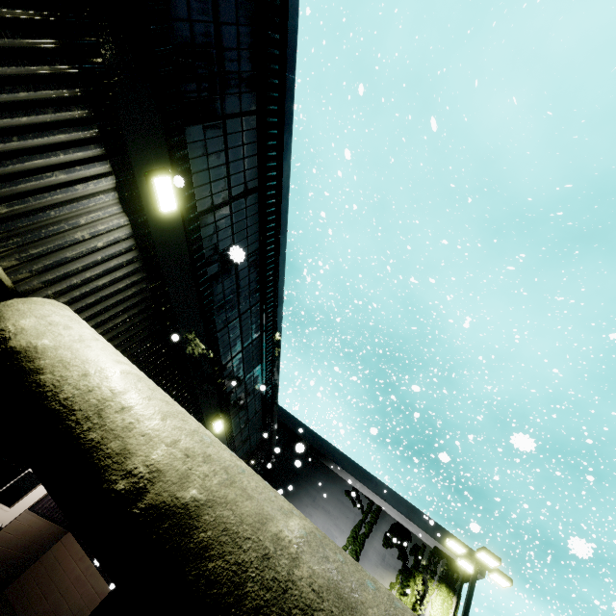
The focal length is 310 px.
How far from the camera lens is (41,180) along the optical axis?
2854mm

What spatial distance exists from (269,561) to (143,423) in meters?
1.30

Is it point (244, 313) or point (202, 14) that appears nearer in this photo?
point (202, 14)

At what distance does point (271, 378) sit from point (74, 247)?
729cm

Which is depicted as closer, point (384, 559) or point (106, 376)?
point (106, 376)

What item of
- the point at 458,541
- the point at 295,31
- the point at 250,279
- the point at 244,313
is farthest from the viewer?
the point at 458,541

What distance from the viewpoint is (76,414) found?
91.7 inches

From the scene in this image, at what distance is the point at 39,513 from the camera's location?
720cm

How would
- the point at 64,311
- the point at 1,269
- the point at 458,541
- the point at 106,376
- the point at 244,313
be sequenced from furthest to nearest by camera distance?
the point at 458,541 → the point at 244,313 → the point at 64,311 → the point at 1,269 → the point at 106,376

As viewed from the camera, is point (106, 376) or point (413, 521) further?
point (413, 521)

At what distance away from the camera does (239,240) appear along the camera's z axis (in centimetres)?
571

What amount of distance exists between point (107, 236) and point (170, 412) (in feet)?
7.58

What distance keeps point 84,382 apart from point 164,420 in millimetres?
751

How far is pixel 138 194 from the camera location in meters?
3.65

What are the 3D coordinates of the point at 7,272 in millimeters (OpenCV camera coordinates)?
(-2895, -338, 2965)

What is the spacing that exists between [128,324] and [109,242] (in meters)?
1.29

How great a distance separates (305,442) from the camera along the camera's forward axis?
17172mm

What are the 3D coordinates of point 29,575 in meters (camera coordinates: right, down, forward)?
(-6.99, 6.70, 7.72)

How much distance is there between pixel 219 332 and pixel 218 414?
8.85ft

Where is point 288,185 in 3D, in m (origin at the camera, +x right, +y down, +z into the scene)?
(-0.36, -2.26, 5.66)

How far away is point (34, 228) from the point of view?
9.77 feet

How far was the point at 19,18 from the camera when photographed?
2307mm

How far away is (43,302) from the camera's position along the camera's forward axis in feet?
10.6
